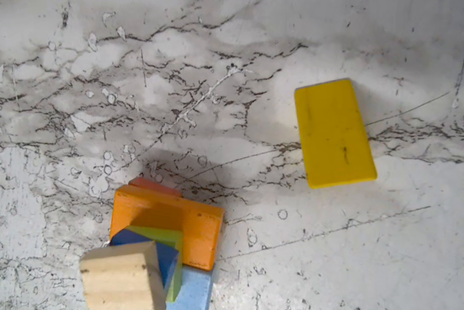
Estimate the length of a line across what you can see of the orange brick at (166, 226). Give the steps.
Physical span: about 5.7 cm
Edge pixels: (113, 211), (217, 240)
Apparent span = sqrt((217 - 113)^2 + (240 - 211)^2) = 108 px
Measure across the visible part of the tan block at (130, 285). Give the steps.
Physical span: about 3.2 cm
Edge pixels: (85, 294), (160, 280)
Apparent span = sqrt((160 - 85)^2 + (294 - 280)^2) = 76 px
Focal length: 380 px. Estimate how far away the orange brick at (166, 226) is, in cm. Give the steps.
Distance from the camera = focal length * physical span / apparent span = 380 * 5.7 / 108 = 20.1 cm
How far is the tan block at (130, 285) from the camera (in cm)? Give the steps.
Distance from the camera = focal length * physical span / apparent span = 380 * 3.2 / 76 = 16.0 cm
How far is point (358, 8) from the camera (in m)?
0.188
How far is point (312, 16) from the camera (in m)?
0.193
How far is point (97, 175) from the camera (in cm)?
23.2
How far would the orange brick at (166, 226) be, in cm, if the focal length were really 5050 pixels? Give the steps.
Distance from the camera = focal length * physical span / apparent span = 5050 * 5.7 / 108 = 266.5 cm
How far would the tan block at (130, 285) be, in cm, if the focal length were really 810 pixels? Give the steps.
Distance from the camera = focal length * physical span / apparent span = 810 * 3.2 / 76 = 34.1 cm
